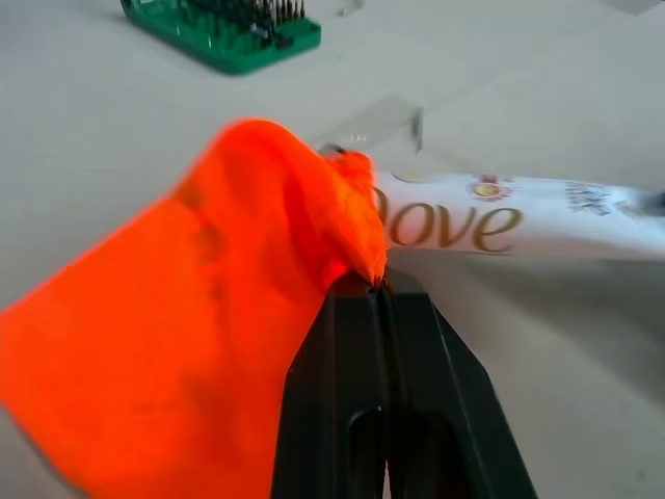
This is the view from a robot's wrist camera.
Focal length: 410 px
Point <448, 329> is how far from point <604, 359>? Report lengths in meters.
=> 0.133 meters
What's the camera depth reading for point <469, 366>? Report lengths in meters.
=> 0.064 meters
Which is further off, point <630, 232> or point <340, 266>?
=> point <630, 232>
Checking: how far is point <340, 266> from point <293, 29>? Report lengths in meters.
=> 0.297 meters
